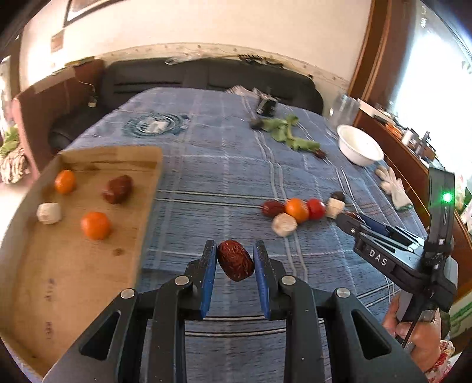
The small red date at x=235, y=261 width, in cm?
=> 2.0 centimeters.
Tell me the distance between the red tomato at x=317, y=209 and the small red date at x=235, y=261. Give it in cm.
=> 16.4 centimeters.
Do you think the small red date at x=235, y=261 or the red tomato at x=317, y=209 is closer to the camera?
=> The small red date.
